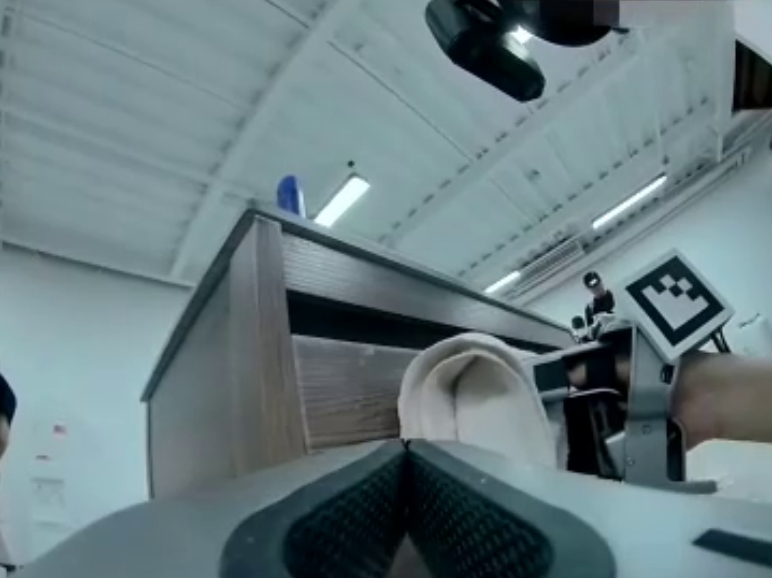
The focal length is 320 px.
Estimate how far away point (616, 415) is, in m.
0.19
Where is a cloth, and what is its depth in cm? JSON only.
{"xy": [472, 392], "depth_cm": 20.4}
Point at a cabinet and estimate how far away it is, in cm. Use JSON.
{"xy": [229, 362], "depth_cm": 20.0}
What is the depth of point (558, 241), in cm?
479.3
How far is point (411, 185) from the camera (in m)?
3.27
